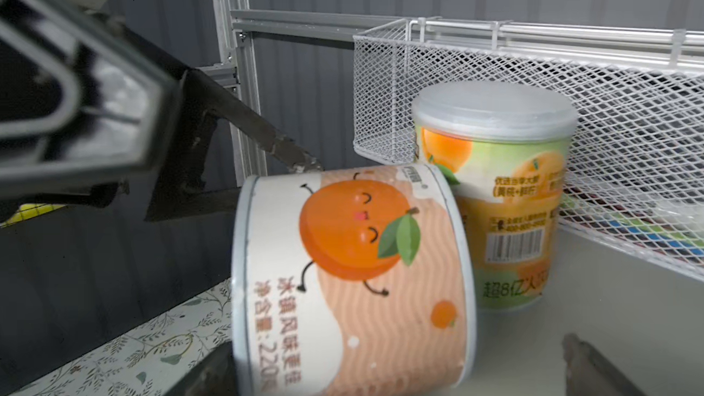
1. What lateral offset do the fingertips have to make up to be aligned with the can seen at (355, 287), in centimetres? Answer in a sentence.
For the fingers to line up with the can seen at (355, 287), the hand should shift 1.2cm to the left.
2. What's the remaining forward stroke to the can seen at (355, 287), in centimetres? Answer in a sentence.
The forward offset of the can seen at (355, 287) from the gripper's fingertips along the tool axis is 0.9cm.
